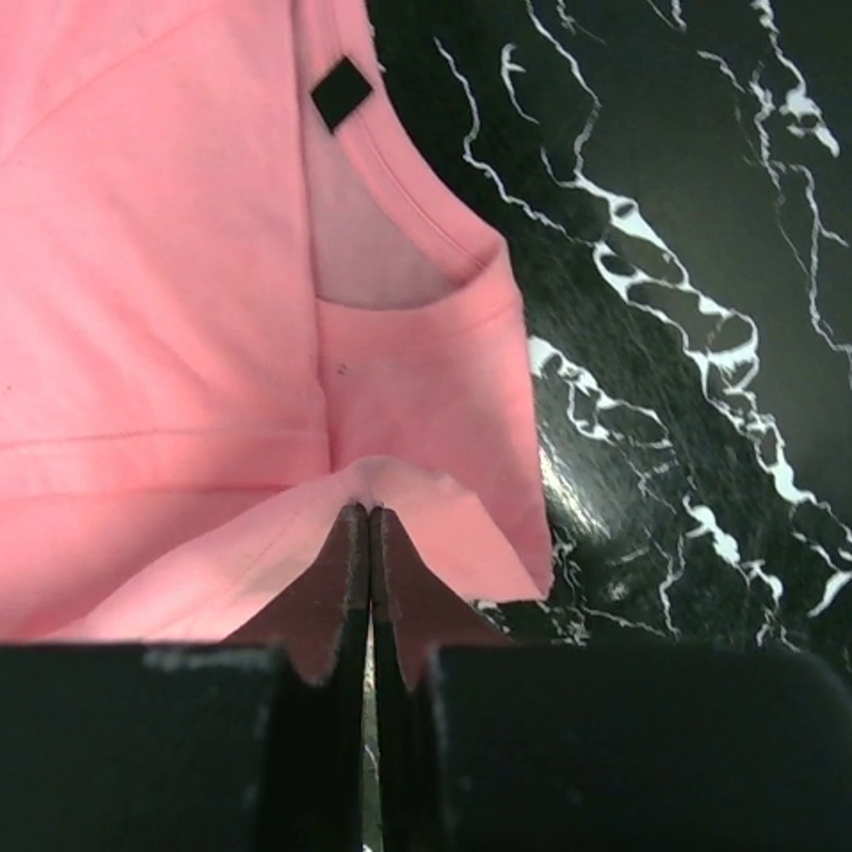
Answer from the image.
Operator: How much is the width of the dark neck label in centimeters?
Robot: 2.0 cm
Operator: Tell me the distance from the camera to the dark neck label. (in centimeters)
Robot: 24.8 cm
